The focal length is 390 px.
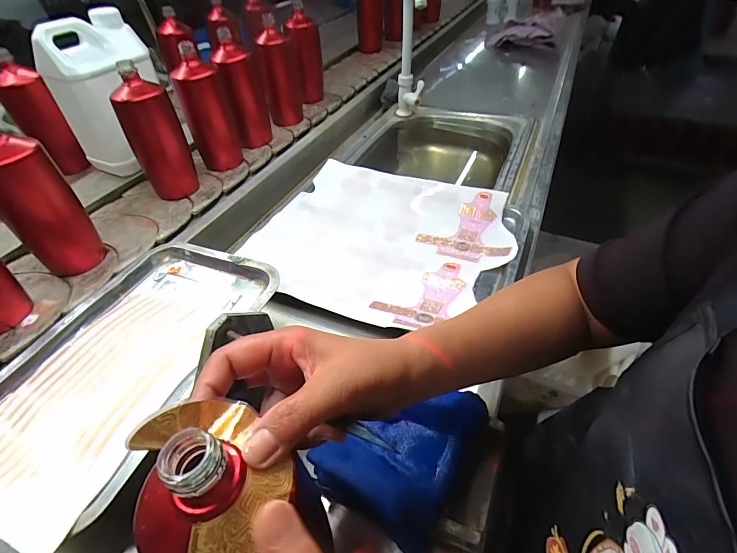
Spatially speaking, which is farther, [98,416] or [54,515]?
[98,416]

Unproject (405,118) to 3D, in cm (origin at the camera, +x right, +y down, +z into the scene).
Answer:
(9.2, -39.3, 96.7)

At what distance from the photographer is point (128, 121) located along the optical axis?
608 mm

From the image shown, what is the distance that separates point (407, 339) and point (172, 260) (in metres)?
0.385

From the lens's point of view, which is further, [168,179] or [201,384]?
[168,179]

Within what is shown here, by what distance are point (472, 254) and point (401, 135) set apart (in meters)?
0.493

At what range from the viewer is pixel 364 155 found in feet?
3.159

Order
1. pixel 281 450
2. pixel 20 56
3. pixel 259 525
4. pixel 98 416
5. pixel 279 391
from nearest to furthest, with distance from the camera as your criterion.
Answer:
1. pixel 259 525
2. pixel 281 450
3. pixel 279 391
4. pixel 98 416
5. pixel 20 56

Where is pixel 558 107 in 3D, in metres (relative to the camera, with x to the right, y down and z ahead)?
(0.467, -0.416, 0.952)

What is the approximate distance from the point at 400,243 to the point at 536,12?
1761 millimetres

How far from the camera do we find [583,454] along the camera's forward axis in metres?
0.290

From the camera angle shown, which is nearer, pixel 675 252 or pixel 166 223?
pixel 675 252

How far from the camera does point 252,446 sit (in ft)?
0.623

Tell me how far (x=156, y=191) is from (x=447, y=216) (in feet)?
1.701

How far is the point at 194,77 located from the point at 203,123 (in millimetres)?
84

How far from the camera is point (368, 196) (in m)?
0.667

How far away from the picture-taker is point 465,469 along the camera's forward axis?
1.062ft

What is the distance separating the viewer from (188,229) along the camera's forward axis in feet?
1.956

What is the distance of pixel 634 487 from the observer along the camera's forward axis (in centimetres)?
21.0

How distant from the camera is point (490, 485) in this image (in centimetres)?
31.8

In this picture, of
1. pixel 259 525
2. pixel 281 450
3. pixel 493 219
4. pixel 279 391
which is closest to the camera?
pixel 259 525

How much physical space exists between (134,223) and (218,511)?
1.940 feet

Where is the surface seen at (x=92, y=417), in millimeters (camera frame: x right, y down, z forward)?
(-248, 126, 348)
